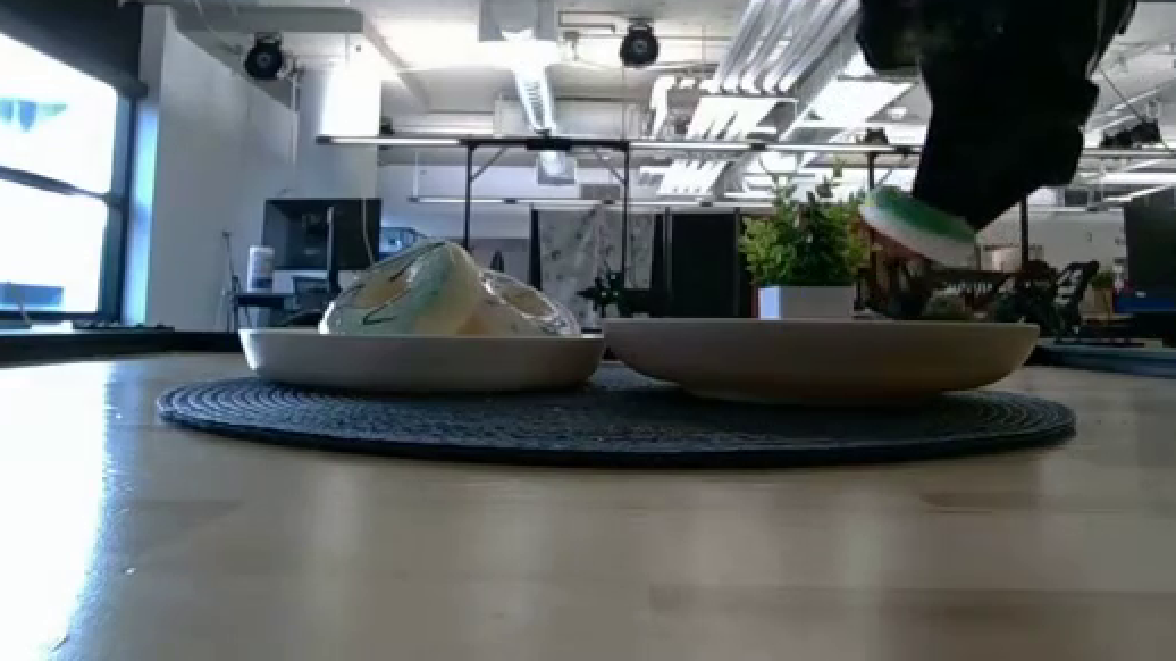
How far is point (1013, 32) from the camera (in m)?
0.30
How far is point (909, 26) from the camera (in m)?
0.36
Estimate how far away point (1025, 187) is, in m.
0.36
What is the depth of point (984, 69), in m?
0.30
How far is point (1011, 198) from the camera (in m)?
0.36
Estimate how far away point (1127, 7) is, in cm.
32.6
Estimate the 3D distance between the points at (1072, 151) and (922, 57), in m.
0.12
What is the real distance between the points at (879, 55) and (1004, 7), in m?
0.13
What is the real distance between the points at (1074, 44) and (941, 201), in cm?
8.0
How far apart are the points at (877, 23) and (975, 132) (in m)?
0.08
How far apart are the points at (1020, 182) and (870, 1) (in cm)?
11.4
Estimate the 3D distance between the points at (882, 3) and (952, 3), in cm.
8.3
